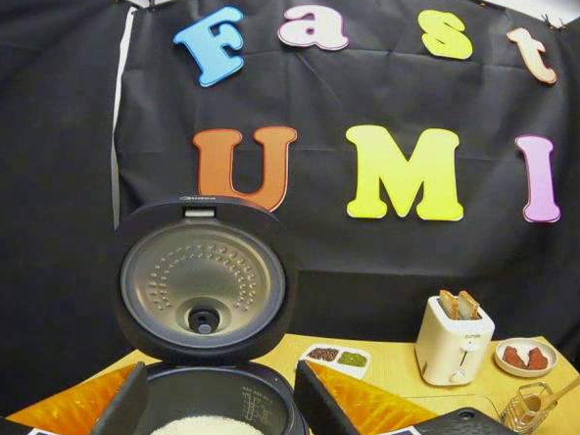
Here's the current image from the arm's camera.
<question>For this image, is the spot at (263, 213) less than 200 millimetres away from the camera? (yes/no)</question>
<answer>No.</answer>
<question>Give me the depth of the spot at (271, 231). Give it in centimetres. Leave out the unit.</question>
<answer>31.4</answer>
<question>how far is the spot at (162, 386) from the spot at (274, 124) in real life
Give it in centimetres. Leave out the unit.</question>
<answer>77.6</answer>
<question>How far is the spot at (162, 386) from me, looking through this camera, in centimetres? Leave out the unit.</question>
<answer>30.8</answer>
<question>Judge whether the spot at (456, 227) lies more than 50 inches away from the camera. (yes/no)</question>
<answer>No.</answer>
